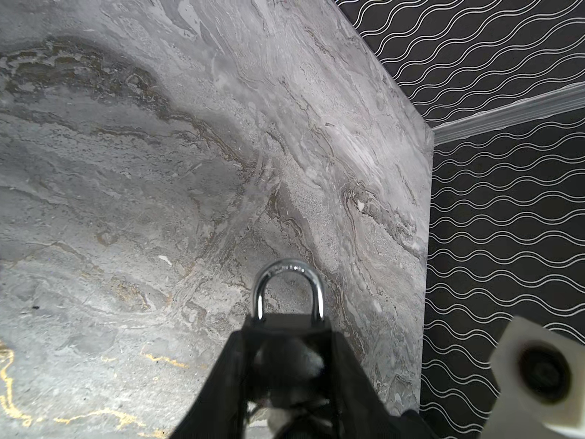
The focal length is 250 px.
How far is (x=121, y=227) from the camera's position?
8.52 inches

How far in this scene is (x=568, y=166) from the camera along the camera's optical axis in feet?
1.682

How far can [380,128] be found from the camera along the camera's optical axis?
19.83 inches

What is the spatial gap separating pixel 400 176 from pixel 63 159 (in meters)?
0.555

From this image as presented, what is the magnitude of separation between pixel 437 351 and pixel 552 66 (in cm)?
61.9

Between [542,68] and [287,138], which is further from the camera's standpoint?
[542,68]

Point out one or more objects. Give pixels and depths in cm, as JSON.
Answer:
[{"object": "black padlock", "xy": [286, 323], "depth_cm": 9.1}]

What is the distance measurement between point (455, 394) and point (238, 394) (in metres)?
0.665

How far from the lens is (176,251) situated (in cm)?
24.5

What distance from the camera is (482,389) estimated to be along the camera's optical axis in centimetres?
51.9

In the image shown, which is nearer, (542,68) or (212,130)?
(212,130)

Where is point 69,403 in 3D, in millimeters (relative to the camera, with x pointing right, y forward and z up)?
(-171, 194, -131)

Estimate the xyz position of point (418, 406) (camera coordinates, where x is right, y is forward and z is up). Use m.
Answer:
(0.267, 0.545, -0.368)

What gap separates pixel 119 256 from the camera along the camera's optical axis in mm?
215

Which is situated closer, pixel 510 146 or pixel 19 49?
pixel 19 49

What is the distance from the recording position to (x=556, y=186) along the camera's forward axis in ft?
1.694

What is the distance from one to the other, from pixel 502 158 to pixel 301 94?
1.838 feet

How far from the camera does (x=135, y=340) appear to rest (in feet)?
0.730
